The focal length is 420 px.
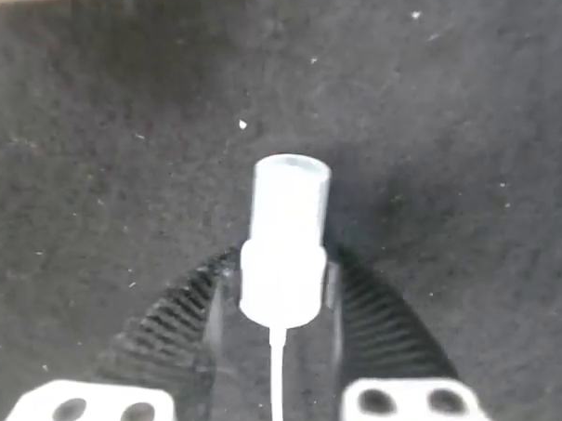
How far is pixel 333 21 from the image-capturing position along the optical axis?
95 millimetres

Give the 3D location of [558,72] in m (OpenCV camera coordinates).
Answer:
(0.065, -0.032, 0.099)

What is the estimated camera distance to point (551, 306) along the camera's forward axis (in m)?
0.134

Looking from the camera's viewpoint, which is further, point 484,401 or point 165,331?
point 484,401

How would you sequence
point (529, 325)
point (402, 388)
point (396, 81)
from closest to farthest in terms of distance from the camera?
point (402, 388) → point (396, 81) → point (529, 325)

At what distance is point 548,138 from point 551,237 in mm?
31

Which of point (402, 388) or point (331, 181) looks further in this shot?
point (331, 181)

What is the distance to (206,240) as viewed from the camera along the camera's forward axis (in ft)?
0.415

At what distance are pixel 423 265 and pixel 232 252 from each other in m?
0.058

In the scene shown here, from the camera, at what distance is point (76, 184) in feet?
0.390

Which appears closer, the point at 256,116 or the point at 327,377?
the point at 256,116

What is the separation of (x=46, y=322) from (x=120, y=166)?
71 mm

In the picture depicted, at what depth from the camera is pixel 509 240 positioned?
0.402 feet

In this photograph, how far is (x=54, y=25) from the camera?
9.7 centimetres

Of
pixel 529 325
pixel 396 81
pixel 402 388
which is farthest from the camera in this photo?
pixel 529 325

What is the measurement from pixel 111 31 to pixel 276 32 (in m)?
0.038

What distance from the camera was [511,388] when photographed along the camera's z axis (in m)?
0.154

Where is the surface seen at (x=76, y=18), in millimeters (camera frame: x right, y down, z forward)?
(-47, -44, 96)

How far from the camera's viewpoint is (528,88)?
0.101 metres

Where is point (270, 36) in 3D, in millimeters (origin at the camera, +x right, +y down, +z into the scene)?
(-2, -40, 97)

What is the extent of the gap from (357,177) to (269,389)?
93mm

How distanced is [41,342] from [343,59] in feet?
0.465

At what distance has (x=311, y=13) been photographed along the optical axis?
0.095m
